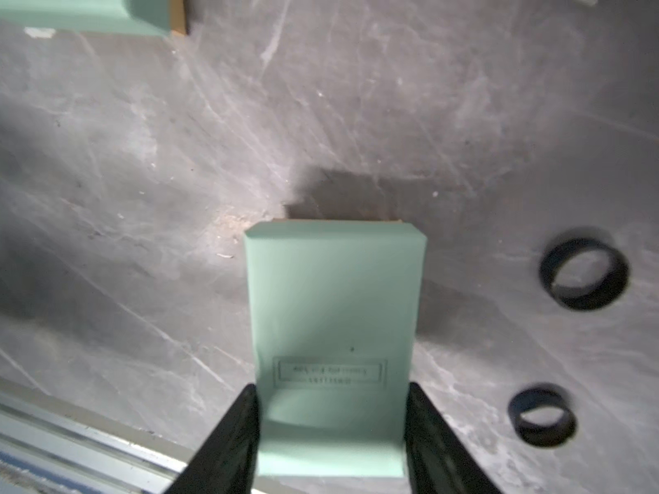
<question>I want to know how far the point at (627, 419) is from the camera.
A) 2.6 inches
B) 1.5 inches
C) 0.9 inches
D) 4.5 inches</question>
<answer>D</answer>
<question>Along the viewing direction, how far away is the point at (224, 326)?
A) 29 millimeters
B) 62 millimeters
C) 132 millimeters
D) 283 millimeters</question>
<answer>C</answer>
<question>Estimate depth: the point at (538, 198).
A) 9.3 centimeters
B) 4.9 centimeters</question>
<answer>A</answer>
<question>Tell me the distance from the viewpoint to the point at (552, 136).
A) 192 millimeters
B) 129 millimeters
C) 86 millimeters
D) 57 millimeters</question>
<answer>C</answer>
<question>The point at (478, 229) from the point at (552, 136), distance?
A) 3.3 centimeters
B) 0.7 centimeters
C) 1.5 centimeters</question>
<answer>A</answer>
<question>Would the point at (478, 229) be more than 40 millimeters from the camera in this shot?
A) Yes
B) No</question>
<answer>A</answer>
